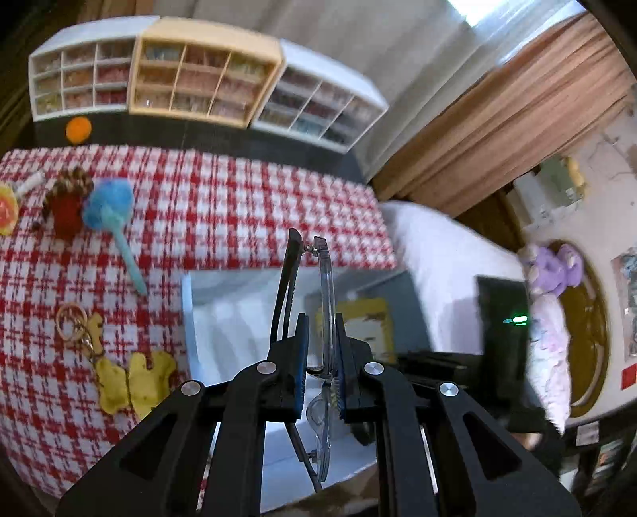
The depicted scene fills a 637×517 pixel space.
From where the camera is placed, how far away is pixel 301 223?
11.09 inches

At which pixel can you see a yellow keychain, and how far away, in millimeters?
(131, 374), 125 millimeters

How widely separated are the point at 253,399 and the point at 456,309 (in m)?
0.528

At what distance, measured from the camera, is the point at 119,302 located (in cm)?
14.8

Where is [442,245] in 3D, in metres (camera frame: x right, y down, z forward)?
(0.305, -0.039, 0.543)

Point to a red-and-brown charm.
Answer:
[68,203]

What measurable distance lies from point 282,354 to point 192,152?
25.9 cm

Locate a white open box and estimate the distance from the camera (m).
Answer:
(207, 314), 0.184 m

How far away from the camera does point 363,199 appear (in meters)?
0.369

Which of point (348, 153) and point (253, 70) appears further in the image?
point (348, 153)

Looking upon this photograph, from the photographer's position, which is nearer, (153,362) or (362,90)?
(153,362)

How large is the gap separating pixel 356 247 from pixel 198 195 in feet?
0.665

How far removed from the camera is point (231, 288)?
173 mm

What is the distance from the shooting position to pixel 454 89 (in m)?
0.685

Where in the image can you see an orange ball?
(79,129)

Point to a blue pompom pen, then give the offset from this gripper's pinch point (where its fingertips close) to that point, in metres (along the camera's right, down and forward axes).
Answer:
[112, 211], offset (-0.164, -0.075, 0.010)

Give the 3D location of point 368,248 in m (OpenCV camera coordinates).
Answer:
(0.068, -0.018, 0.327)

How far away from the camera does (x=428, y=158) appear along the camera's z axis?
97.9 centimetres

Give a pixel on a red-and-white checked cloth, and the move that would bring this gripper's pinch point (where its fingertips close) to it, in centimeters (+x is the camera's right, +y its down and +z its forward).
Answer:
(223, 199), offset (-9.9, -10.0, 10.8)

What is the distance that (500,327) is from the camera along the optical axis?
0.109 metres

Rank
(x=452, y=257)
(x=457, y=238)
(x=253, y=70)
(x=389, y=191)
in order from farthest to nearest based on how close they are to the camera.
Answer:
(x=389, y=191) → (x=457, y=238) → (x=452, y=257) → (x=253, y=70)

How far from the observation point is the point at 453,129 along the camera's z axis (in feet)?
2.699

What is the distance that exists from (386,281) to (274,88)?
0.281 m
